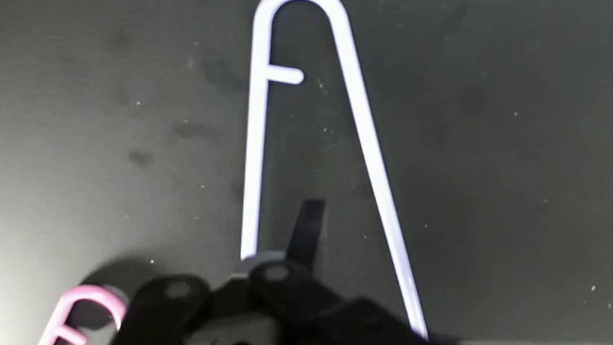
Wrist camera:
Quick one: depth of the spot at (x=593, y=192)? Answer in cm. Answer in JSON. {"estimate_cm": 23.6}
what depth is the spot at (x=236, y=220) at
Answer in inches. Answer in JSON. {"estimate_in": 10.7}
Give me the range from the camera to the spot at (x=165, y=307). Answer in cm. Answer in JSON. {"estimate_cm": 10.9}
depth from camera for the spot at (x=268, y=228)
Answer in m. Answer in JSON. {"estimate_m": 0.271}
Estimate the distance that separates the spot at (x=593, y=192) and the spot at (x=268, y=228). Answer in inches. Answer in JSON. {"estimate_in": 6.0}
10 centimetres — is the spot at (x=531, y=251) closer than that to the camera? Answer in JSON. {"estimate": false}
